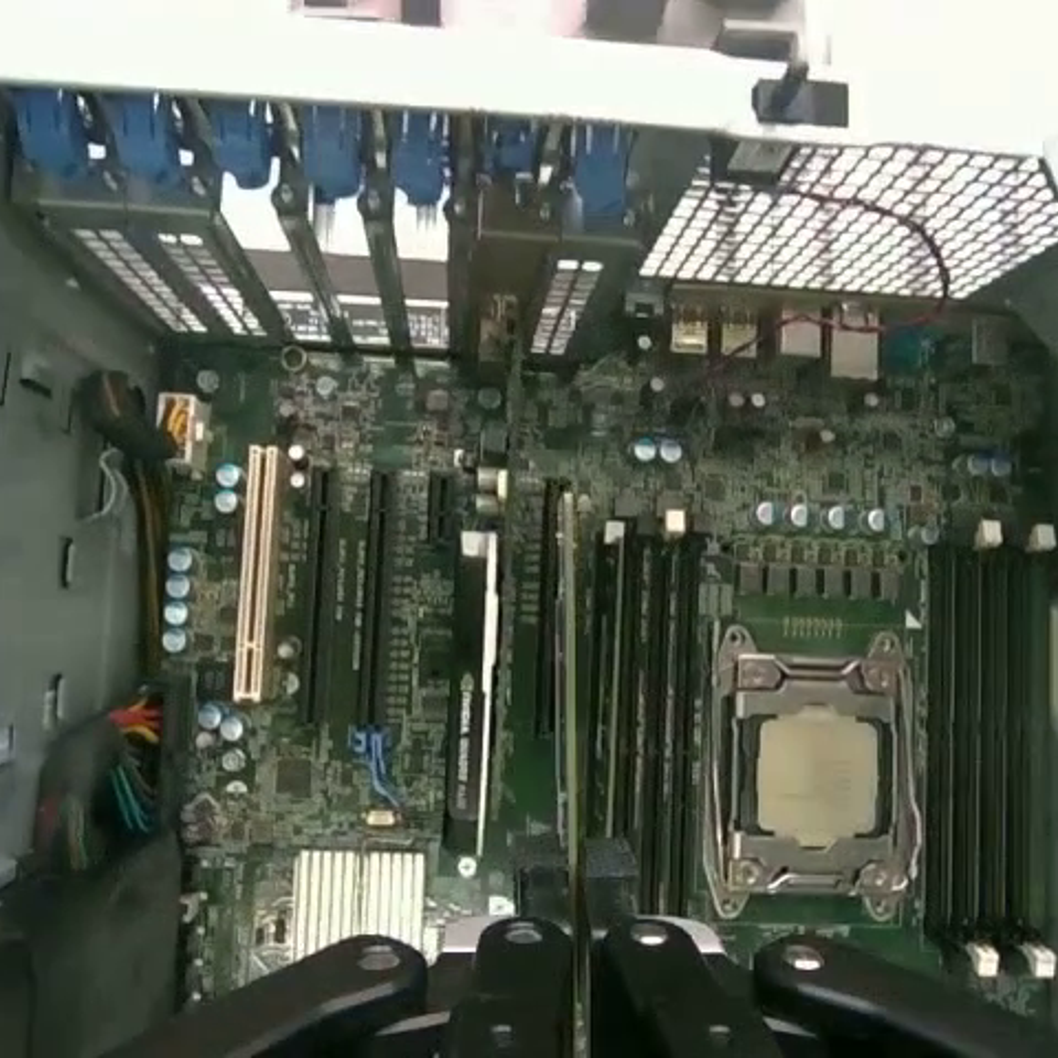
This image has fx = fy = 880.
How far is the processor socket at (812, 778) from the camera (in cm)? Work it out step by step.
True span ~ 8.2 cm
Edge pixels: (808, 893), (818, 659)
Span in pixels = sqrt((818 - 808)**2 + (893 - 659)**2) = 234 px
Depth = focal length * true span / span in pixels = 880 * 8.2 / 234 = 30.8 cm
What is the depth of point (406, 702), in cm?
30.5
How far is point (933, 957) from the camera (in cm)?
31.0
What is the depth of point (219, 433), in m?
0.308
